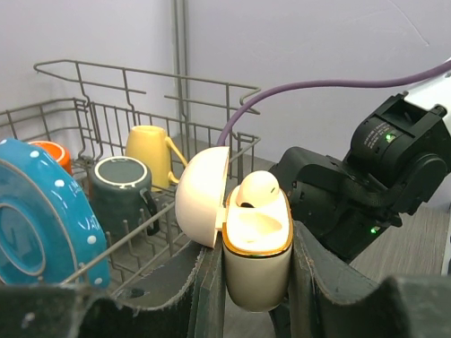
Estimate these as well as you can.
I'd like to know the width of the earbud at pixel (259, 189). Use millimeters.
Around 13 mm
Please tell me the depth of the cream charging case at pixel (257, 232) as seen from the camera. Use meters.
Around 0.108 m
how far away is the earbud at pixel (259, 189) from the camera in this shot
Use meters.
Around 0.117 m
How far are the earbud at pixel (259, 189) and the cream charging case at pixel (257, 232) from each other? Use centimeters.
Around 1.6 cm
